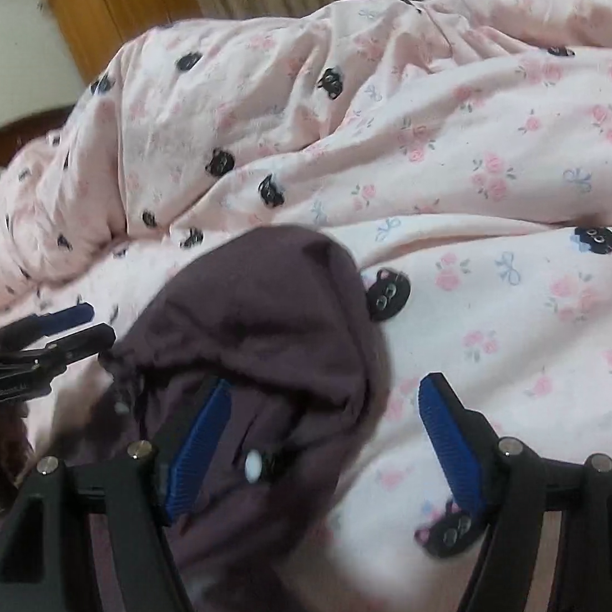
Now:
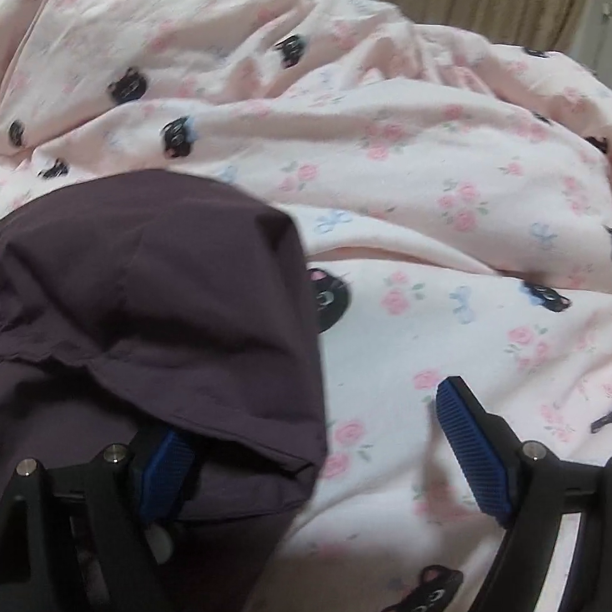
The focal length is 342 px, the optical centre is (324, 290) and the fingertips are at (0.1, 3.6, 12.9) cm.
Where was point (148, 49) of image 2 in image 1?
[219, 131]
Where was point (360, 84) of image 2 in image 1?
[399, 87]
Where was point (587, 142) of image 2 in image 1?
out of view
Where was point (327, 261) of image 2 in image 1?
[390, 260]
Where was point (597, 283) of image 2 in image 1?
out of view
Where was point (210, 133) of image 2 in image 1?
[290, 183]
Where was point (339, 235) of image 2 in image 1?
[392, 238]
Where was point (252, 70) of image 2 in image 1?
[307, 113]
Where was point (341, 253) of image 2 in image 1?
[400, 251]
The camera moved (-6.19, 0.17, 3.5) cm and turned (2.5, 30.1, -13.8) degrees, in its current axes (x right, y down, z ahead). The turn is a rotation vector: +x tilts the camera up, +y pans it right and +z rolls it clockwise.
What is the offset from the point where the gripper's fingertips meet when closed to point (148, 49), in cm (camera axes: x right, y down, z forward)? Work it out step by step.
In image 1: (219, 131)
Lens distortion: too large to triangulate
Depth ≈ 17.3 cm
Right of the camera ≈ -12.5 cm
Down from the camera ≈ -17.2 cm
Offset = (right, down, depth) - fingertips = (-12.5, -17.2, 17.3) - (0.1, 3.6, 12.9) = (-12.6, -20.8, 4.4) cm
If I closed now, would that point be between the fingertips? no
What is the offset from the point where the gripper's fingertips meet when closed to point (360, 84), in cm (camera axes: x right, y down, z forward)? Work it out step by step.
In image 1: (399, 87)
Lens distortion: too large to triangulate
Depth ≈ 24.0 cm
Right of the camera ≈ 2.9 cm
Down from the camera ≈ -16.7 cm
Offset = (right, down, depth) - fingertips = (2.9, -16.7, 24.0) - (0.1, 3.6, 12.9) = (2.8, -20.3, 11.1) cm
If I closed now, would that point be between the fingertips? no
